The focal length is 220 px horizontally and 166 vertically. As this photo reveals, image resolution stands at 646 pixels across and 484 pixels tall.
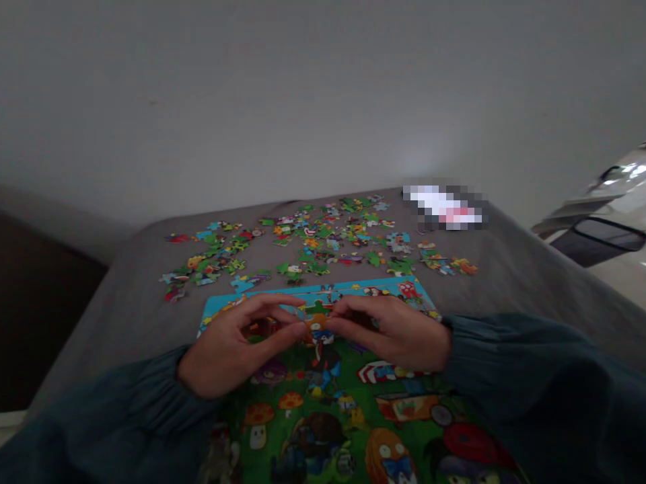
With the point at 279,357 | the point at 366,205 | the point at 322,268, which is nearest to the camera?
the point at 279,357

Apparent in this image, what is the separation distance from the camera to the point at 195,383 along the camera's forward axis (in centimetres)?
15.9

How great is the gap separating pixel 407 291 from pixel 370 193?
0.952 ft

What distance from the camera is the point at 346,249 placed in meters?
0.364

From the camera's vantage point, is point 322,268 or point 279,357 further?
point 322,268

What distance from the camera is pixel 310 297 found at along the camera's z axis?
29.7 centimetres

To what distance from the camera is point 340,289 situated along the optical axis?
12.07 inches

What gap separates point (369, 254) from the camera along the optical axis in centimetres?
35.5

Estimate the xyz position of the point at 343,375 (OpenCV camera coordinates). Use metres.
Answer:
(0.021, 0.186, 0.225)

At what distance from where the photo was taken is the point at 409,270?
0.330 meters

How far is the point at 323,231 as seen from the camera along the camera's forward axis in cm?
39.7

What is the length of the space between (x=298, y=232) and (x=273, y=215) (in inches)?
3.16

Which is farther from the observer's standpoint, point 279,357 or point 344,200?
point 344,200

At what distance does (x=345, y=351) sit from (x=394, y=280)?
0.460 feet

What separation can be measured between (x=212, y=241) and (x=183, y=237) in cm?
6.3

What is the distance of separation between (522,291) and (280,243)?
362 mm

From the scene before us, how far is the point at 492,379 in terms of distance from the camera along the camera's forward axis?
16.1 cm

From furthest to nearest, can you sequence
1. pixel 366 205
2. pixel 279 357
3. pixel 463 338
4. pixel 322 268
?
pixel 366 205, pixel 322 268, pixel 279 357, pixel 463 338

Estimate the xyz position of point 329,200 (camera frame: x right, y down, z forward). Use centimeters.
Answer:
(1.3, -12.0, 46.6)

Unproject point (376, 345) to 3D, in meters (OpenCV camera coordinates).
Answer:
(0.046, 0.120, 0.188)

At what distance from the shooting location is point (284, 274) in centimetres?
32.8

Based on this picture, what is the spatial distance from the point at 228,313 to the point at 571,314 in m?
0.394
